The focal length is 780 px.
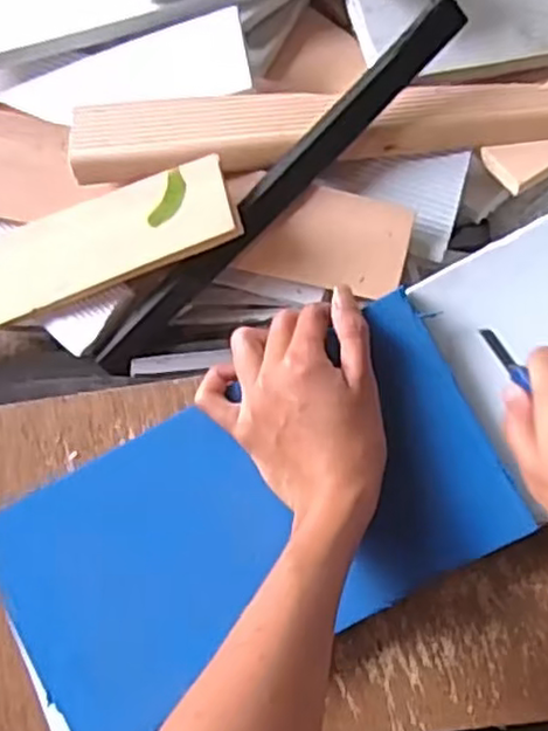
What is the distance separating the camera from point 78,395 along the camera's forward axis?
19.11 inches

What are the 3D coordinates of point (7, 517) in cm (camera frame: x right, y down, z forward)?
(-14.8, 8.7, 44.5)

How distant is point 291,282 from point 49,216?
15.2cm

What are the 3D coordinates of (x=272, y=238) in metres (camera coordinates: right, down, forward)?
(0.001, -0.073, 0.472)

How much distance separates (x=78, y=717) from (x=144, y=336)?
0.226 metres

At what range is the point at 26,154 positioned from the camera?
0.498 m

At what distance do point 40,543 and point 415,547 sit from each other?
8.29 inches

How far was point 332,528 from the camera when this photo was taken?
0.357m

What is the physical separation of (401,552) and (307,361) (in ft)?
0.379

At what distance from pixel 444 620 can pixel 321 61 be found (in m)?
0.357

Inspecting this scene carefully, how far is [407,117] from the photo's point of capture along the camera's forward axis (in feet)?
1.510

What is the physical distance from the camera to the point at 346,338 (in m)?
0.412

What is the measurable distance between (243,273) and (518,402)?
0.194m

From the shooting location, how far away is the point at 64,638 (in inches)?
17.33

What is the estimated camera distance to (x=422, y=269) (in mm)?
471

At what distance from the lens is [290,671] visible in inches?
11.57

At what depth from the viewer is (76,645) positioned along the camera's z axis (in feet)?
1.445

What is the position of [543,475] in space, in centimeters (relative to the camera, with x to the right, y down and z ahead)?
(11.7, 4.8, 32.5)
